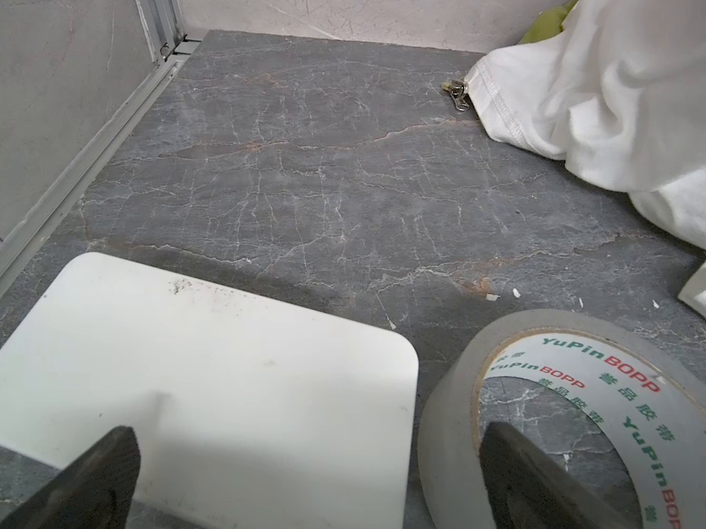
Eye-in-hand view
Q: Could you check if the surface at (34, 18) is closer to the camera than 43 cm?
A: yes
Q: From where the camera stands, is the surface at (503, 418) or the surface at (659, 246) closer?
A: the surface at (503, 418)
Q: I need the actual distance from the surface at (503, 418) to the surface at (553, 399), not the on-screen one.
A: about 2.6 cm
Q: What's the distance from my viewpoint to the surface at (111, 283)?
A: about 13.0 cm
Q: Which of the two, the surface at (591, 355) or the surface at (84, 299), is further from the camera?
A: the surface at (591, 355)
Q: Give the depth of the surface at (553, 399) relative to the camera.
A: about 17.6 cm
